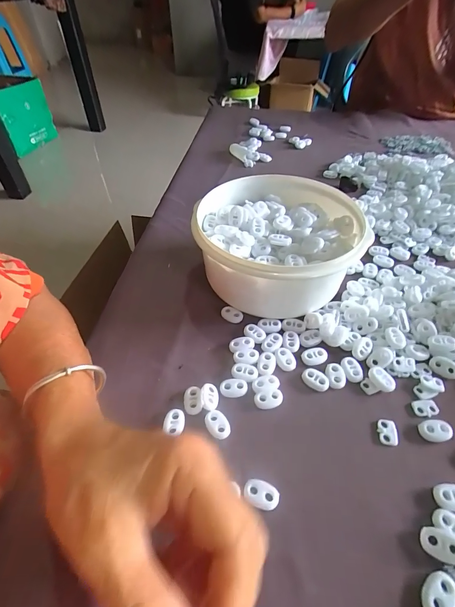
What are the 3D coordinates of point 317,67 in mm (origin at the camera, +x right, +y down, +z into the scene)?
(513, -1340, 1767)

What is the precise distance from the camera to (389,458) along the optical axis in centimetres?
22.2

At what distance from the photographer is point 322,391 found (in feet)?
0.83

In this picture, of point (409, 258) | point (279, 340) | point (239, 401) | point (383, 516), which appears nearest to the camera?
point (383, 516)

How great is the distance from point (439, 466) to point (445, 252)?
252mm

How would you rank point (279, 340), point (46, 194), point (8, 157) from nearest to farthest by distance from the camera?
point (279, 340) → point (8, 157) → point (46, 194)

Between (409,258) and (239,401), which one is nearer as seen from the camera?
(239,401)

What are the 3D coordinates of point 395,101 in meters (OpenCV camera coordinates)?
(0.371, -0.447, 0.689)

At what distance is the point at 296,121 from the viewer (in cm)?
64.8

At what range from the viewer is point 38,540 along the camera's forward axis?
0.19m

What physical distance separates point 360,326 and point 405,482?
0.419 ft

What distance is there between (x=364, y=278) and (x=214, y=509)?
0.28 metres

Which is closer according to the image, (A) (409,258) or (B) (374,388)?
(B) (374,388)

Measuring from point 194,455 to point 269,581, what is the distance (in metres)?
0.10

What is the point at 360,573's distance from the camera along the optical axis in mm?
180

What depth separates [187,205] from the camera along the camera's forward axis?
0.44 metres

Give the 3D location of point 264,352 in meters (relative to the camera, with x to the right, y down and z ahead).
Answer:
(0.033, 0.043, 0.275)

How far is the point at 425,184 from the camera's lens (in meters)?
0.44

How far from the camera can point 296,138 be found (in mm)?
594

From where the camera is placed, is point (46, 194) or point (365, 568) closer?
point (365, 568)

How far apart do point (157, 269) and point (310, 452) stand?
24.6cm

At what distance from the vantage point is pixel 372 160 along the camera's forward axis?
501 mm

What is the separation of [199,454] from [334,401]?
0.488ft
